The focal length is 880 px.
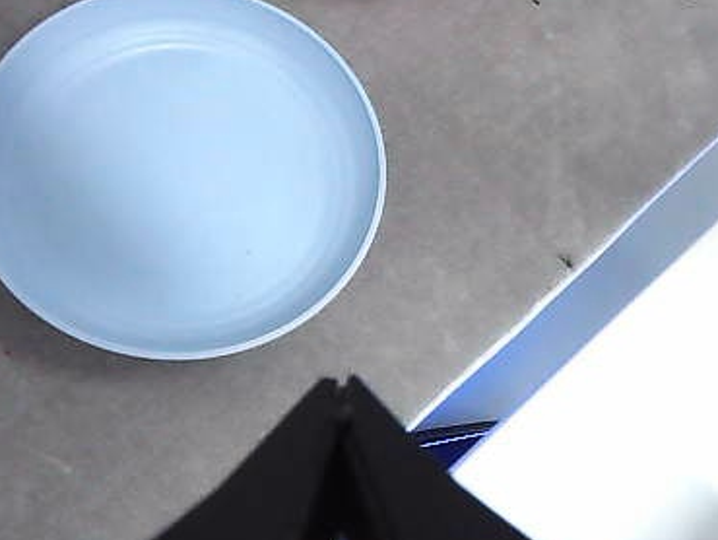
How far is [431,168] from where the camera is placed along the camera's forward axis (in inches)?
18.55

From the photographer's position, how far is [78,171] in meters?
0.43

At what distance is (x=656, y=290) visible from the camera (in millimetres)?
471

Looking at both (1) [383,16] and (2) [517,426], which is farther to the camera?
(1) [383,16]

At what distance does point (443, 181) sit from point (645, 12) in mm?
178

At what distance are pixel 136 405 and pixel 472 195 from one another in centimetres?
20.2

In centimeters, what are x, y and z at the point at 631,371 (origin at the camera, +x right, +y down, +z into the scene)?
(13.8, 5.1, 45.4)

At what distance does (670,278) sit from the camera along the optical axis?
475 millimetres

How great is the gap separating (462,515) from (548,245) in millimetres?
389

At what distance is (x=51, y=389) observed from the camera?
15.76 inches

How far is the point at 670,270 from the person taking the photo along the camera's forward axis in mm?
476

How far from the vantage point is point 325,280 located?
0.42 meters

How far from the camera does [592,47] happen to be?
1.690 feet

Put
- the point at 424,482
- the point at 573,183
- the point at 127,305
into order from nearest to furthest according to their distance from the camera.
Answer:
1. the point at 424,482
2. the point at 127,305
3. the point at 573,183

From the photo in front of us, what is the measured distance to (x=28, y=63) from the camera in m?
0.43

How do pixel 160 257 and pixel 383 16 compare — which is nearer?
pixel 160 257

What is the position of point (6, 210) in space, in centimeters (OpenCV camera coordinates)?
(-16.6, -2.8, 41.1)

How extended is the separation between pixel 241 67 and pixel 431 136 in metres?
0.11

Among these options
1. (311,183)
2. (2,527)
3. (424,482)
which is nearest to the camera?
(424,482)

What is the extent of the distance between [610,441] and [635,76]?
21.3 cm

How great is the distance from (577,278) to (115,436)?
24.5 centimetres

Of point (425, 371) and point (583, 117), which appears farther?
point (583, 117)

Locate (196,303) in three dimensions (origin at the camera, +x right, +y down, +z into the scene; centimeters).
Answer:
(-7.7, 1.6, 42.0)
